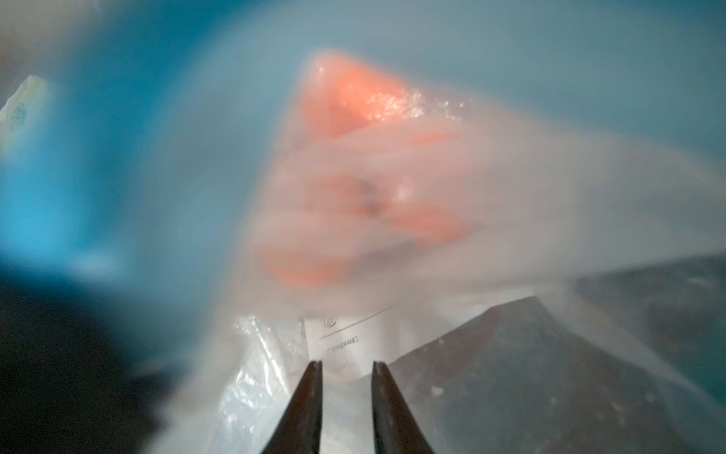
Input: Depth to the spot at (416,347), please. Roughly is fine.
Output: 7 inches
Input: What's the range from the camera to the spot at (633,372)? Roughly is fine.
Output: 6 inches
Input: Next, the distance between the spot at (633,372) and the spot at (416,347). Roughly is fine.
Output: 5 inches
Input: What's the depth to the spot at (652,399)? Roughly is fine.
Output: 5 inches
